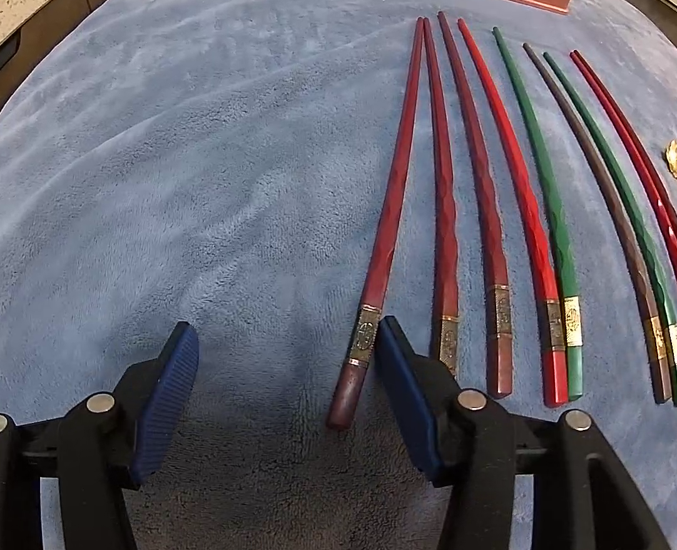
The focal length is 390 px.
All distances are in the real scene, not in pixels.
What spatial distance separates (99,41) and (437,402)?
0.27 m

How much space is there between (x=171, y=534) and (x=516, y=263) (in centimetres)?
15.6

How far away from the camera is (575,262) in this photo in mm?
148

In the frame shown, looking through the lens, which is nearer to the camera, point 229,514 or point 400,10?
point 229,514

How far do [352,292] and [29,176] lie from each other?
0.15m

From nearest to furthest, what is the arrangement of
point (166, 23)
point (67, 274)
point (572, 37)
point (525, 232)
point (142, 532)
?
1. point (142, 532)
2. point (67, 274)
3. point (525, 232)
4. point (166, 23)
5. point (572, 37)

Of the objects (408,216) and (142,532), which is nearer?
(142,532)

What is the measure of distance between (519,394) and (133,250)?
15.0cm

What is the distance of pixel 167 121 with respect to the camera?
0.15m

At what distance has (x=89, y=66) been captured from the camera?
0.17 meters

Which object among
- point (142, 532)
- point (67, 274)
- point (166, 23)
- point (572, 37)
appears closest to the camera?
point (142, 532)

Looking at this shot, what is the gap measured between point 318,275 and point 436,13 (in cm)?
22.0

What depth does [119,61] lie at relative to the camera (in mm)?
171

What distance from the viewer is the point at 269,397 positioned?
11.5 centimetres

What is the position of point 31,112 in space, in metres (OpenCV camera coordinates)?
(-0.170, -0.087, 0.150)

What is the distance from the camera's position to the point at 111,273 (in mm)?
123

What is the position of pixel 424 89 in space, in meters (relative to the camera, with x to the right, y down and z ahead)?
(0.047, -0.094, 0.180)

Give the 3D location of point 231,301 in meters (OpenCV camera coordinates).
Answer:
(-0.036, 0.009, 0.125)

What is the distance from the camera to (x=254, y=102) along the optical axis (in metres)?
0.16

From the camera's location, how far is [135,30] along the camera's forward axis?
0.18 m

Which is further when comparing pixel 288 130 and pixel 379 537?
pixel 288 130

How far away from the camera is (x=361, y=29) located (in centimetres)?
19.9

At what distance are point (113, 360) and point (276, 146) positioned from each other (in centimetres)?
10.6
